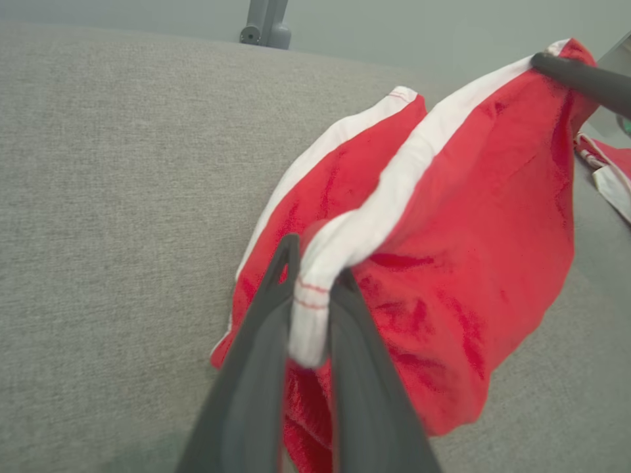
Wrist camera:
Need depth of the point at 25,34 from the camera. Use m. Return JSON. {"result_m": 0.190}
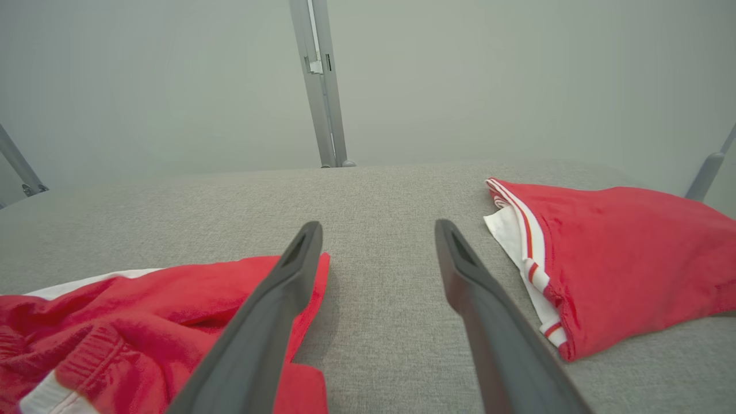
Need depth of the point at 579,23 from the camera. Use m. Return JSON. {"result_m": 0.524}
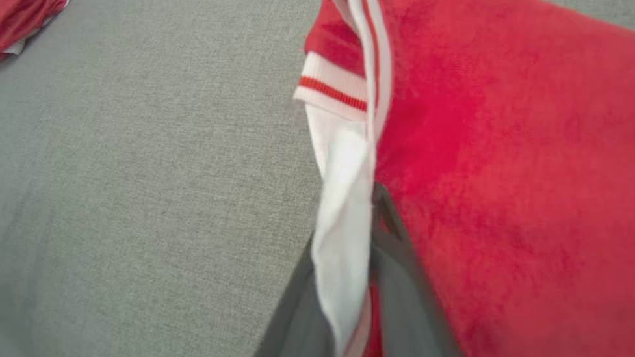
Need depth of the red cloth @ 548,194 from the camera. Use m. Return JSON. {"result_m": 0.117}
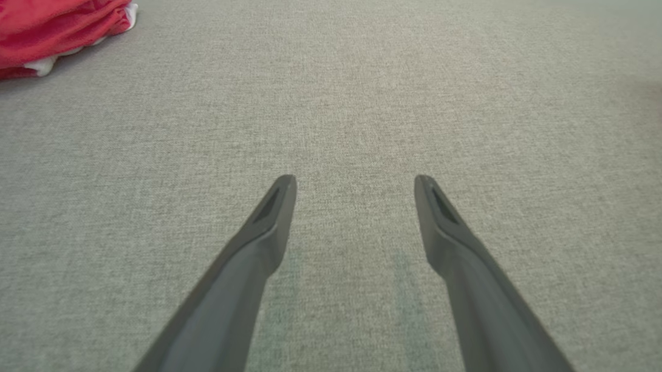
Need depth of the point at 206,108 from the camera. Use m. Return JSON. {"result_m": 0.178}
